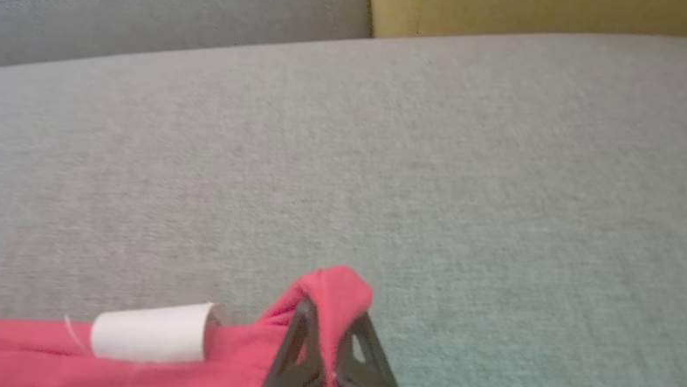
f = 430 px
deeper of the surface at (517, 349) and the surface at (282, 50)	the surface at (282, 50)
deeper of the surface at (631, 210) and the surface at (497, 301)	the surface at (631, 210)
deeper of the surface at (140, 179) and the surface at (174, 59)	the surface at (174, 59)
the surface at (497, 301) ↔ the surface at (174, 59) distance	0.213 metres
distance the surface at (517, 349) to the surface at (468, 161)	0.083 metres
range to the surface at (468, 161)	0.188 metres
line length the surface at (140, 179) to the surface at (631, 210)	0.198 metres
